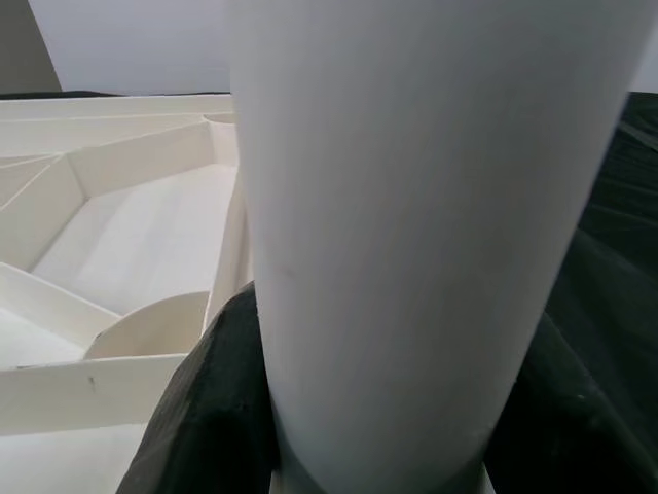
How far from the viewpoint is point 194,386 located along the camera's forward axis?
0.191ft

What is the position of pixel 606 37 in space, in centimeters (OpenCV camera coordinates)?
(2.7, -2.0, 4.0)

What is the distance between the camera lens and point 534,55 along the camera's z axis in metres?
0.04

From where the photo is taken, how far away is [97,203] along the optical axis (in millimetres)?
295

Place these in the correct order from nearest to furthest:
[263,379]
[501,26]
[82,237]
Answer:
[501,26] < [263,379] < [82,237]

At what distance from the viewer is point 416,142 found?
4.6 centimetres

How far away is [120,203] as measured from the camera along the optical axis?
0.29m

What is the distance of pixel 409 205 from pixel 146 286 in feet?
0.72

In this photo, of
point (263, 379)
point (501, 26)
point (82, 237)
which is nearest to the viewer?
point (501, 26)

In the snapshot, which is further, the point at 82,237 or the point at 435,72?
the point at 82,237

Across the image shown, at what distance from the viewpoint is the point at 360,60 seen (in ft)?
0.14

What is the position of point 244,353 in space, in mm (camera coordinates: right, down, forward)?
(-13, 16, 62)

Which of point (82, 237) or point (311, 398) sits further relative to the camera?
point (82, 237)

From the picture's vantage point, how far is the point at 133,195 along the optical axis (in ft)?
0.99

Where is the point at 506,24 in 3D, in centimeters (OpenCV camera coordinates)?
(1.6, -2.0, 3.9)

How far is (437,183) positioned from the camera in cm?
4.8

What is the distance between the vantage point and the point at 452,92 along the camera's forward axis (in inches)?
1.71

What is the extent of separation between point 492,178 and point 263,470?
0.05 meters

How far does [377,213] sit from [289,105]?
0.02 meters
